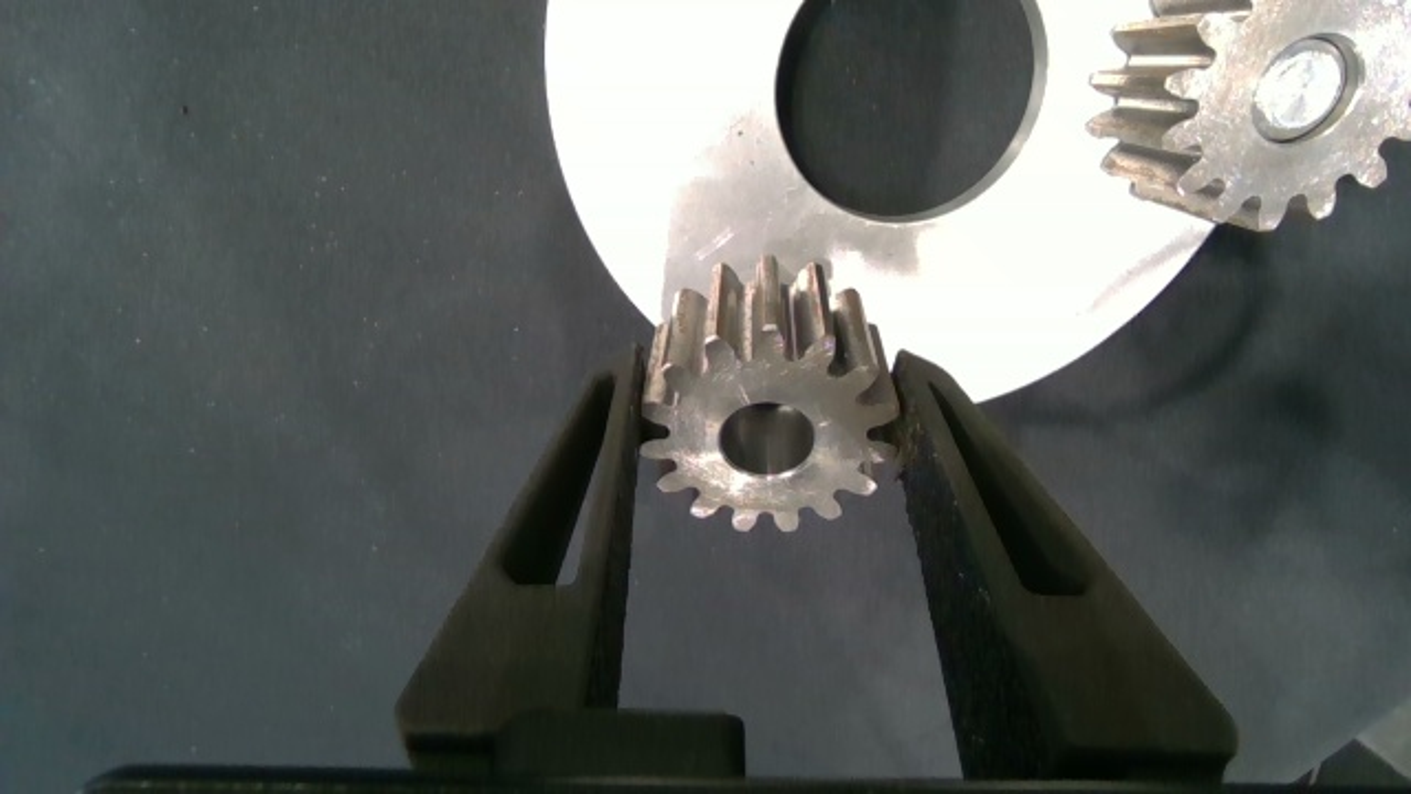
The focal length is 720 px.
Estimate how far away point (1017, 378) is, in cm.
16.3
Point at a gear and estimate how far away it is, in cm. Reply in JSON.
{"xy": [772, 395], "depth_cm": 10.9}
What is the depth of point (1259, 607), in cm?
19.8
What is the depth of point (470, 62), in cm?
14.1
